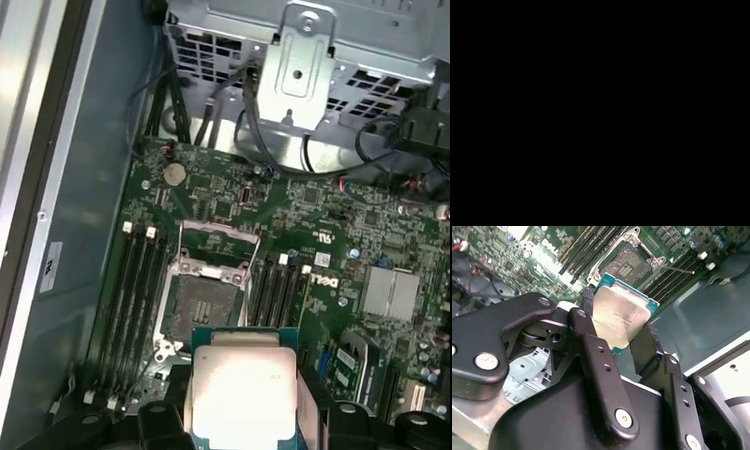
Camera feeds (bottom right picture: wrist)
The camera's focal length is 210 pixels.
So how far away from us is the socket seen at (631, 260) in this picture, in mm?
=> About 294 mm
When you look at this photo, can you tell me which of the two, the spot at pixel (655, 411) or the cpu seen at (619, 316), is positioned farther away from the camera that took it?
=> The cpu seen at (619, 316)
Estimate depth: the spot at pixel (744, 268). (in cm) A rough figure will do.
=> About 25 cm
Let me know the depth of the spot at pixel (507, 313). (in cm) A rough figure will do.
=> About 8 cm
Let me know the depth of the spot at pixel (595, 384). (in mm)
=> About 70 mm
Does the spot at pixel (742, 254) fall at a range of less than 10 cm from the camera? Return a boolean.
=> False
